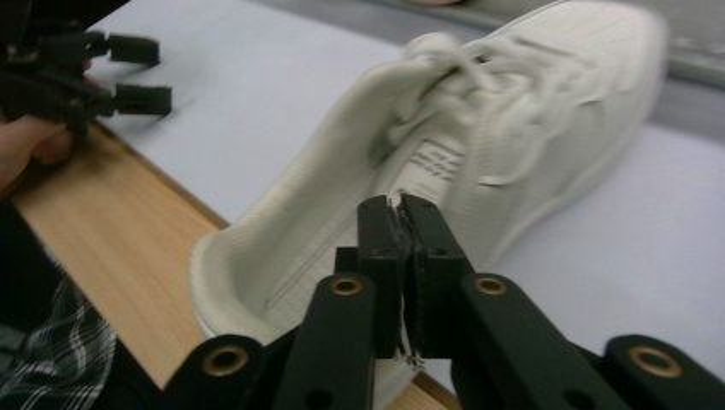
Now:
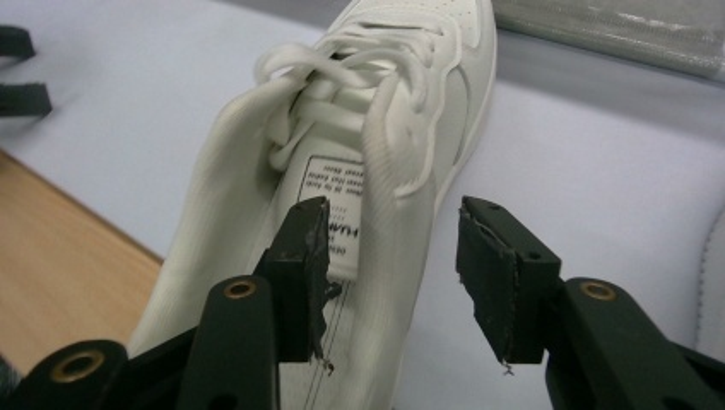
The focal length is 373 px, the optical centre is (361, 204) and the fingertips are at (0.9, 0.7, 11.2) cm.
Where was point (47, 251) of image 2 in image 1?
[155, 238]
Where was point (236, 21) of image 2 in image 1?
[343, 42]
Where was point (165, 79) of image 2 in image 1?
[275, 90]
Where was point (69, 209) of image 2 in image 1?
[177, 201]
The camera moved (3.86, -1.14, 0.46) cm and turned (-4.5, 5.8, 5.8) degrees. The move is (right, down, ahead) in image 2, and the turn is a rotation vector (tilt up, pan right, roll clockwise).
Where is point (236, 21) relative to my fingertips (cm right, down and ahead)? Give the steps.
Match in image 1: (343, 42)
Lens distortion: small
Without the rotation = (343, 42) rotated by (4.5, -5.8, -5.8) degrees = (285, 8)
Disparity in x = 285 − 236 = 49 px
Pixels from centre = 285 − 361 = -76 px
Depth = (focal length × move right − pixels from centre × move ahead) / disparity = (373 × 3.86 − (-76) × 0.46) / 49 = (1439.78 − (-34.96)) / 49 = 1474.74 / 49 = 30.1 cm
Right of the camera ≈ -10.2 cm
Down from the camera ≈ -15.0 cm
From the fingertips = (right, down, depth) − fingertips = (-10.2, -15.0, 30.1) − (0.9, 0.7, 11.2) = (-11.1, -15.7, 18.9) cm
If I closed now, would that point be between the fingertips? no
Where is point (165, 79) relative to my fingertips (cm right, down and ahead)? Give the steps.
Match in image 1: (275, 90)
Lens distortion: small
Without the rotation = (275, 90) rotated by (4.5, -5.8, -5.8) degrees = (218, 65)
Disparity in x = 218 − 165 = 53 px
Pixels from centre = 218 − 361 = -143 px
Depth = (focal length × move right − pixels from centre × move ahead) / disparity = (373 × 3.86 − (-143) × 0.46) / 53 = (1439.78 − (-65.78)) / 53 = 1505.56 / 53 = 28.4 cm
Right of the camera ≈ -15.1 cm
Down from the camera ≈ -9.7 cm
From the fingertips = (right, down, depth) − fingertips = (-15.1, -9.7, 28.4) − (0.9, 0.7, 11.2) = (-16.0, -10.4, 17.2) cm
If I closed now, would that point be between the fingertips? no
